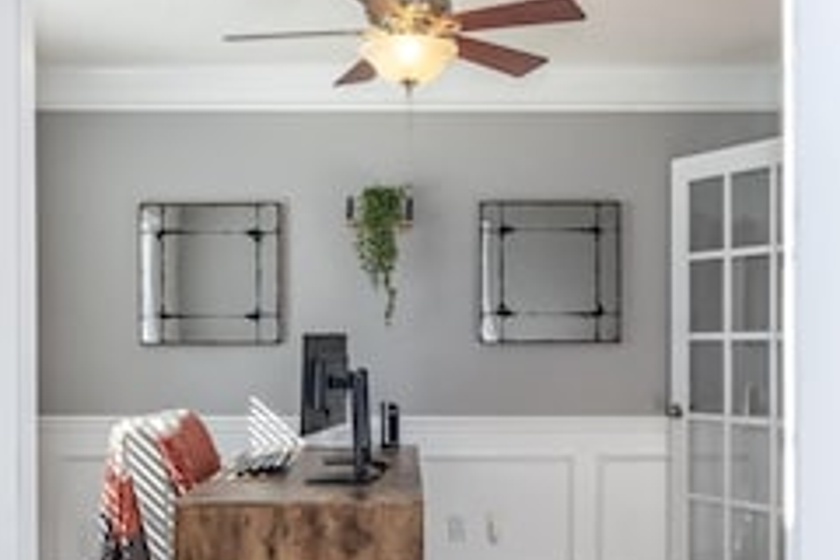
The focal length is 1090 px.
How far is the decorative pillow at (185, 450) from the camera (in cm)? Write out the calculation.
Edges: (178, 414), (204, 483)
Physical span ~ 25.8 cm
Span in pixels = sqrt((204 - 178)**2 + (483 - 414)**2) = 74 px
Depth = focal length * physical span / span in pixels = 1090 * 25.8 / 74 = 380.0 cm
